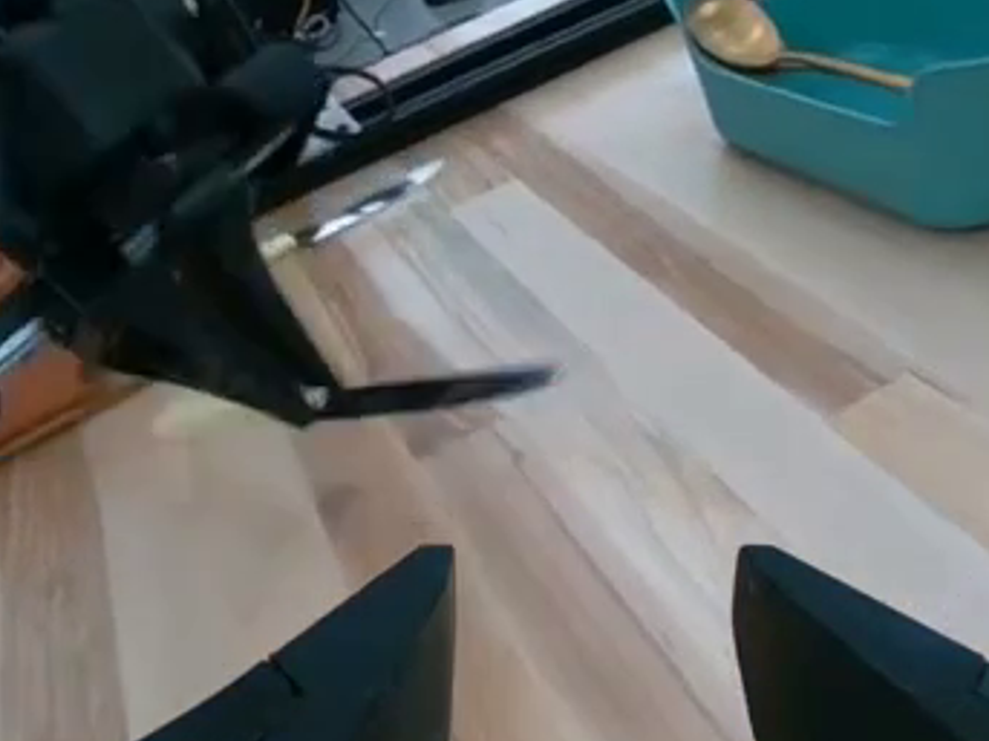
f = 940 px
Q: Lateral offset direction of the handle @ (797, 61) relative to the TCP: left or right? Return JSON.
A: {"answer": "right"}
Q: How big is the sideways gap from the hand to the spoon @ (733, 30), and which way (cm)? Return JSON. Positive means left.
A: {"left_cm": -9.6}
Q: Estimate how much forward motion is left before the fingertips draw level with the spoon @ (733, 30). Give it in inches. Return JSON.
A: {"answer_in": 15.9}
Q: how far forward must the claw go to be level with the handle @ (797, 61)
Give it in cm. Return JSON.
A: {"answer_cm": 39.8}
